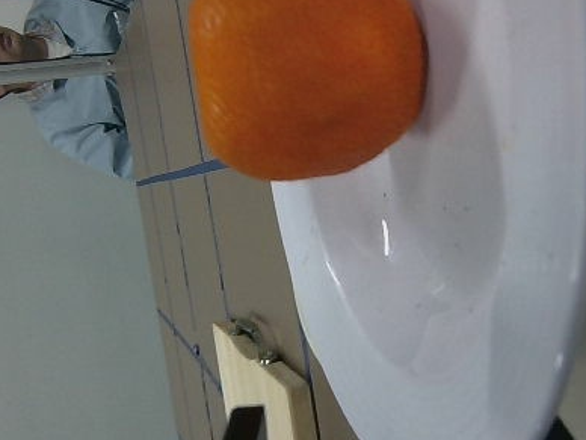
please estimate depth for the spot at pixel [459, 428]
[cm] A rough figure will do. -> 17cm.
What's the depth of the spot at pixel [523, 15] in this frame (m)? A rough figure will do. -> 0.12m.
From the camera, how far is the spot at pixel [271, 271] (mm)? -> 483mm.
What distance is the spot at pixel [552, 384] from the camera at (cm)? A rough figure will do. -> 13cm.
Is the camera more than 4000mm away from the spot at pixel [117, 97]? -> No.
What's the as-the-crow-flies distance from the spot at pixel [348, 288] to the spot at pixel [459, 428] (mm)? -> 92mm.
